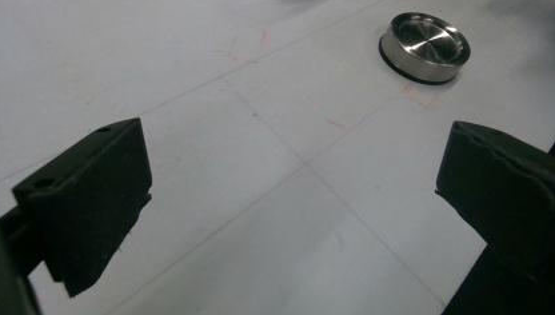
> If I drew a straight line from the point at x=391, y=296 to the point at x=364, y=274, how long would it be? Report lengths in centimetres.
About 1.7 cm.
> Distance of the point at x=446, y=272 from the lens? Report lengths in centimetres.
About 16.1 cm from the camera.
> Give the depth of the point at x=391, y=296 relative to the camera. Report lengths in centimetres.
Roughly 14.9 cm from the viewpoint.
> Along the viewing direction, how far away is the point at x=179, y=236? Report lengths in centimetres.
Maybe 14.9 cm.
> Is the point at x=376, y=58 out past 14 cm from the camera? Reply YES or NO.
YES.
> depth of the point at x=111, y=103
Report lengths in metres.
Somewhere near 0.187 m.
